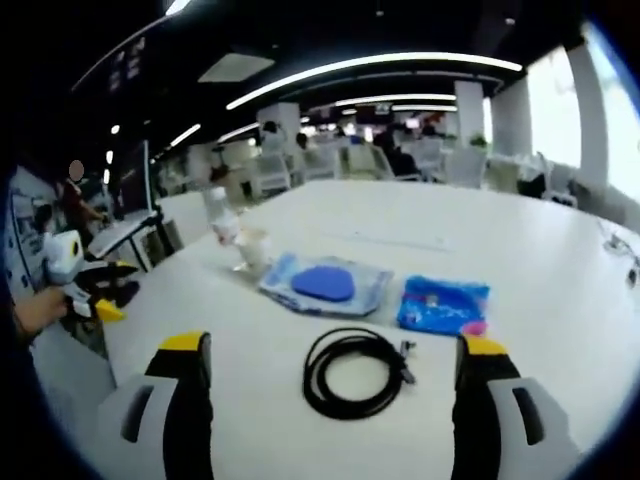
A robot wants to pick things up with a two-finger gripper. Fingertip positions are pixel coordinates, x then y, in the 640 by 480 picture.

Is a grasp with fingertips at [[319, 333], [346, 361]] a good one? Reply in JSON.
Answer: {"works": true}

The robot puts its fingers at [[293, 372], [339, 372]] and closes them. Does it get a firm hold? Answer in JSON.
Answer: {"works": true}

